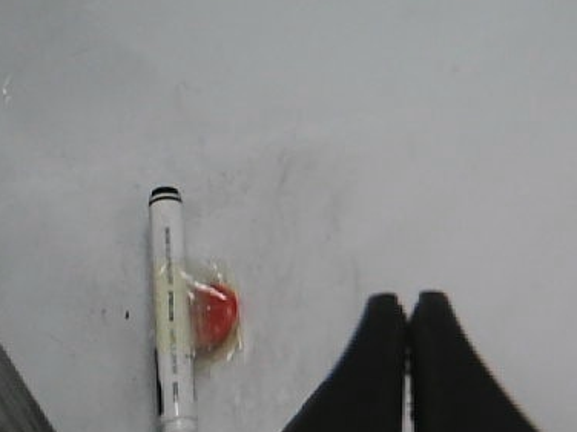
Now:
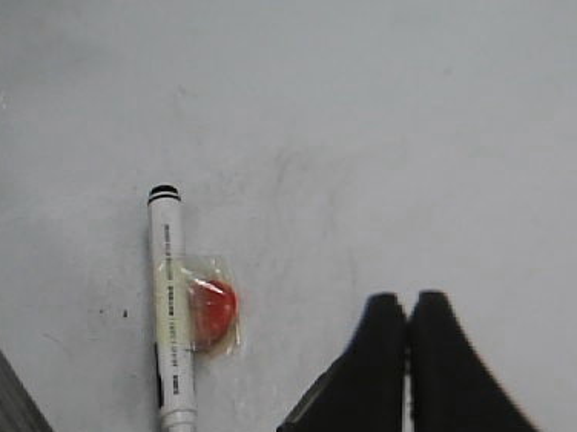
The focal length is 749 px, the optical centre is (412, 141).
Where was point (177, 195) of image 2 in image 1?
[178, 196]
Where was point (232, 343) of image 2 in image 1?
[233, 348]
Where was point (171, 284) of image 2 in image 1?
[171, 288]
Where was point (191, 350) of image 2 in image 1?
[191, 356]
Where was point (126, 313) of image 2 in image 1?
[128, 314]
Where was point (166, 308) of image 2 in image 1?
[166, 314]
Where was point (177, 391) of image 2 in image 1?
[176, 398]
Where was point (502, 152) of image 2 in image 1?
[510, 157]
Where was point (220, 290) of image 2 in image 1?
[221, 294]
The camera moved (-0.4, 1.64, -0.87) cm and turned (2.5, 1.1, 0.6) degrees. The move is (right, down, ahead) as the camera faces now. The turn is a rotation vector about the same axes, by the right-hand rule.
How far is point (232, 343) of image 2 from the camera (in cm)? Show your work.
Same point in image 1: (233, 348)
Lens distortion: small
With the camera's turn undone = (233, 348) rotated by (-2.5, -1.1, -0.6) degrees = (218, 387)
Disparity in y = 387 - 343 = 44 px
Pixels from centre = 387 - 141 = 246 px
Depth = (focal length * move down - pixels from centre * move ahead) / disparity = (749 * 1.64 - 246 * (-0.87)) / 44 = (1228.36 - (-214.02)) / 44 = 1442.38 / 44 = 32.8 cm
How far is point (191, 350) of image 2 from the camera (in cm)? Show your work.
Same point in image 1: (191, 356)
Lens distortion: small
With the camera's turn undone = (191, 356) rotated by (-2.5, -1.1, -0.6) degrees = (175, 396)
Disparity in y = 396 - 350 = 46 px
Pixels from centre = 396 - 141 = 255 px
Depth = (focal length * move down - pixels from centre * move ahead) / disparity = (749 * 1.64 - 255 * (-0.87)) / 46 = (1228.36 - (-221.85)) / 46 = 1450.21 / 46 = 31.5 cm
